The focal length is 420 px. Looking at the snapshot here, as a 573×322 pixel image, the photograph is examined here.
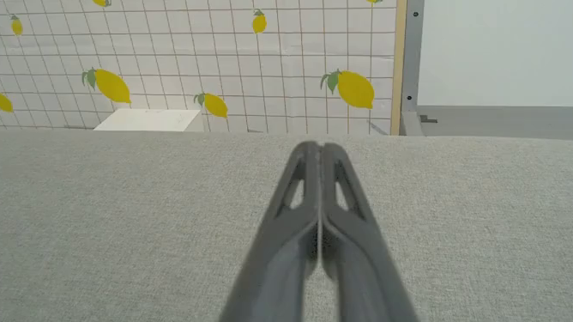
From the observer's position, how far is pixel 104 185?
1.284 ft

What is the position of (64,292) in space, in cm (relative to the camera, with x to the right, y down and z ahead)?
(-14.2, 8.3, 28.3)

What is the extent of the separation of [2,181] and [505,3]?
1047 mm

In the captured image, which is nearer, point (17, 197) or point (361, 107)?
point (17, 197)

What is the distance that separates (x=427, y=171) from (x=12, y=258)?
0.33 metres

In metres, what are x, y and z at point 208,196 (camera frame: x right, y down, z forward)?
(-0.066, 0.029, 0.364)

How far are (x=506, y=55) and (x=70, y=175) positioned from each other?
102.4 centimetres

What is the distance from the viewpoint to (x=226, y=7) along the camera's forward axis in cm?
88.5

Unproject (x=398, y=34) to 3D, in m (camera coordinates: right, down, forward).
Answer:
(0.233, -0.262, 0.849)

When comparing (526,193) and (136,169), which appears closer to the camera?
(526,193)

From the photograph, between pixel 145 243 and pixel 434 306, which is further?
pixel 145 243

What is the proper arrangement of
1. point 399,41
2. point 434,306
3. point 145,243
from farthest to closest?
point 399,41 → point 145,243 → point 434,306

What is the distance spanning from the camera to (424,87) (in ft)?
3.66

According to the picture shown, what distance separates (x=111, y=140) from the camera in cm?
47.4

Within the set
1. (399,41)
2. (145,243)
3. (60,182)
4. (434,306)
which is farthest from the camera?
(399,41)

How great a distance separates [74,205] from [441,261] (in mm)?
293

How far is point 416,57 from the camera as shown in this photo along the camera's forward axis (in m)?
1.02

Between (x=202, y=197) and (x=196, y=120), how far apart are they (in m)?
0.69

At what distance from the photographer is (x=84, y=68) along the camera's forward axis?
1.04 meters

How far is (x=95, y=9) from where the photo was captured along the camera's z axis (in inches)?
37.08

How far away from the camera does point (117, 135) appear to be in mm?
489

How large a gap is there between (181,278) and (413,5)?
90.0 cm

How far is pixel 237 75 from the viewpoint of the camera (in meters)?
0.97
